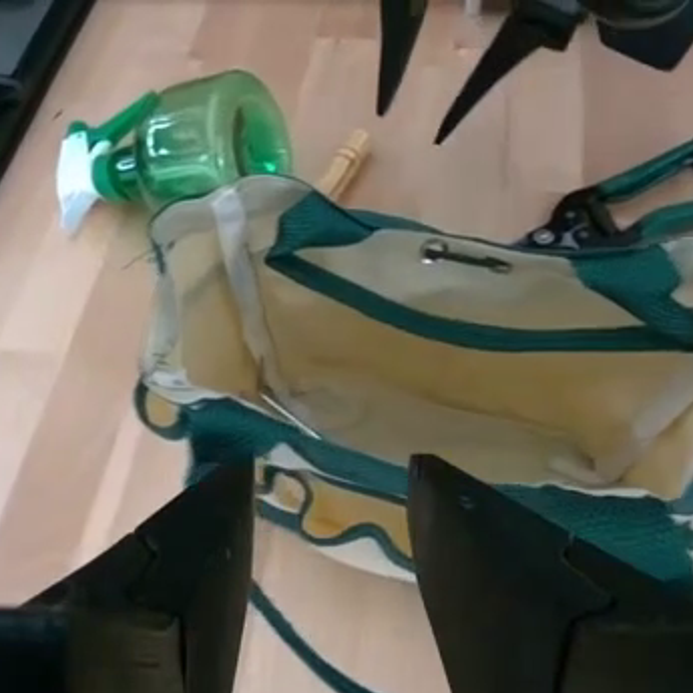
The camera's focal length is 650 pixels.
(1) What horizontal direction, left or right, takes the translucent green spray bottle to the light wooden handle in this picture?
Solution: Right.
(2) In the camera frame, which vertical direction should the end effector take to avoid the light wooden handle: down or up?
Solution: Down.
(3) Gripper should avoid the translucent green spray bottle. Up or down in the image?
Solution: Down.
